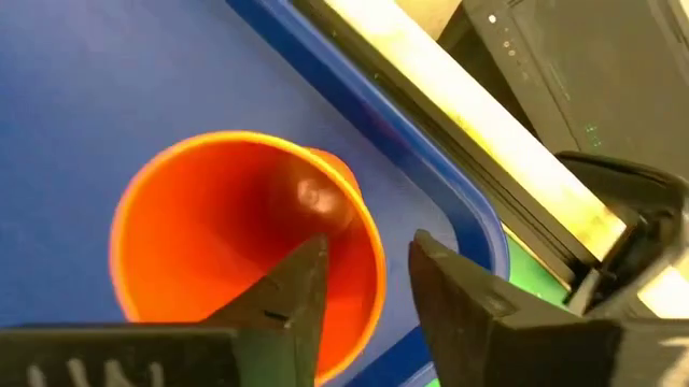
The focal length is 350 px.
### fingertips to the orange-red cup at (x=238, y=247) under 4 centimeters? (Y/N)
N

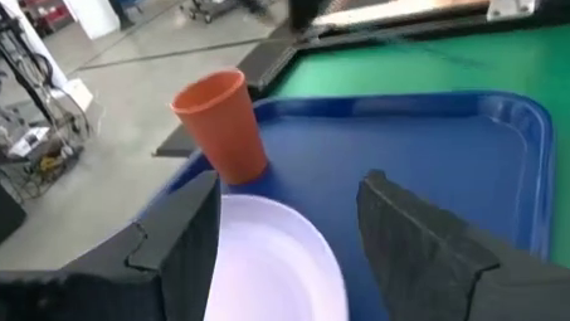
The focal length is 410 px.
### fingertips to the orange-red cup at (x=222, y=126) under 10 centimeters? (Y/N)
N

